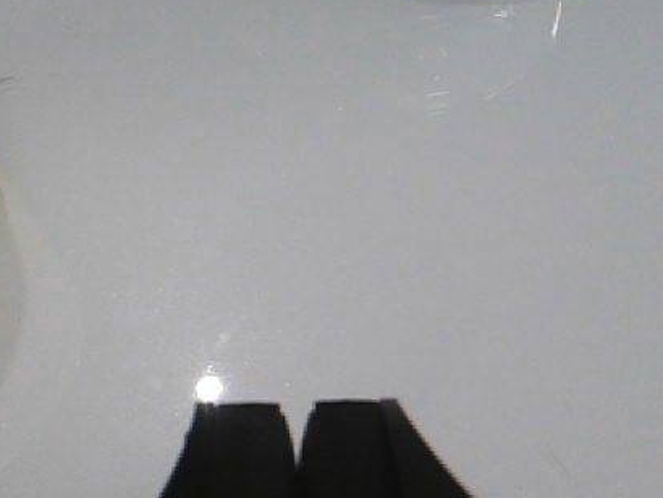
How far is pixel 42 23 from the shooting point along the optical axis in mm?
520

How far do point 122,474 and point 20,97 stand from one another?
267 millimetres

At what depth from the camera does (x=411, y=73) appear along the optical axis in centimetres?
42.9

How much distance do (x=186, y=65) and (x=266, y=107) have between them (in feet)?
0.231

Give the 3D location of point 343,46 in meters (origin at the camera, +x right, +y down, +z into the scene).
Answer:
(0.007, -0.116, 0.457)

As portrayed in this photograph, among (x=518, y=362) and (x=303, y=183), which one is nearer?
(x=518, y=362)

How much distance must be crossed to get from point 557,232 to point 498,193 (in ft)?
0.107

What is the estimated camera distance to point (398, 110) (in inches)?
16.12

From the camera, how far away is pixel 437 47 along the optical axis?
1.451ft

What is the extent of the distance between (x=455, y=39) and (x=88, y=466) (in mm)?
293

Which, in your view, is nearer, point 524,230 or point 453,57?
point 524,230

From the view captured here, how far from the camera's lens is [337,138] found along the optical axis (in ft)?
1.319

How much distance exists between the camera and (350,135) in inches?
15.84

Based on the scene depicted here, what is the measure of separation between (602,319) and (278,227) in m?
0.144

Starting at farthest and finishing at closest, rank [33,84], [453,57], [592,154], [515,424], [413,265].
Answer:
[33,84], [453,57], [592,154], [413,265], [515,424]

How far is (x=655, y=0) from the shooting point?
0.446m

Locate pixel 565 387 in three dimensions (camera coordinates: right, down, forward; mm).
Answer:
(86, 51, 300)

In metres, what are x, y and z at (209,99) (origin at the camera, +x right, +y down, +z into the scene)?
(-0.068, -0.084, 0.443)

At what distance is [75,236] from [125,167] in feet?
0.163

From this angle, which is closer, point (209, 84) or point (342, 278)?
point (342, 278)

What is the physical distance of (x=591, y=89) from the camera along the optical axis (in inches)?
15.82

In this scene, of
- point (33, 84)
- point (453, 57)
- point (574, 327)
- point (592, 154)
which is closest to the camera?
point (574, 327)

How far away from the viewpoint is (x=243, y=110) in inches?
16.96
